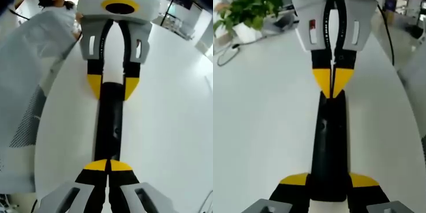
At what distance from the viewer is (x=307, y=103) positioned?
0.187 m

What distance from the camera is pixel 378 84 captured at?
7.78 inches

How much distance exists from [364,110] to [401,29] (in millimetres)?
3512

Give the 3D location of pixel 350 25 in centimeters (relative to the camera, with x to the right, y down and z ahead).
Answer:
(3.0, -8.5, 10.4)

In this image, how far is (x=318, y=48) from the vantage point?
0.398 ft

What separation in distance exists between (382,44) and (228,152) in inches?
91.63

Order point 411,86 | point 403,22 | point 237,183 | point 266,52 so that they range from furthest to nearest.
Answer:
point 403,22 → point 266,52 → point 411,86 → point 237,183

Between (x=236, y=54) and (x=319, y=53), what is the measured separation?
51.6cm

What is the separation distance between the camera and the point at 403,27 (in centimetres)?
210.9

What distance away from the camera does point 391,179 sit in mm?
102

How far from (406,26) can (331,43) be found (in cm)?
332.9

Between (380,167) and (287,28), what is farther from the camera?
(287,28)

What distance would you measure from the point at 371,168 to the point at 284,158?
0.103 m

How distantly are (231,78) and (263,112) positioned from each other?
8.44 inches

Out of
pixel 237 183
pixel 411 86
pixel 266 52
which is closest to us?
pixel 237 183

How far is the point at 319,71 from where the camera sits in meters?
0.137

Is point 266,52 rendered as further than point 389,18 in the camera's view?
No

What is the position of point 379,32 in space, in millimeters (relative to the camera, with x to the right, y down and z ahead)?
(1192, -1570, 1970)

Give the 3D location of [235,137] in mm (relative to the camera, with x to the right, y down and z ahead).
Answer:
(-138, 47, 160)

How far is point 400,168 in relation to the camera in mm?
107

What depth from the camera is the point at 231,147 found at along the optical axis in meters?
0.149

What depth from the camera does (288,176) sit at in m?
0.087

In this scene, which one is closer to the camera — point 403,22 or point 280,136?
point 280,136
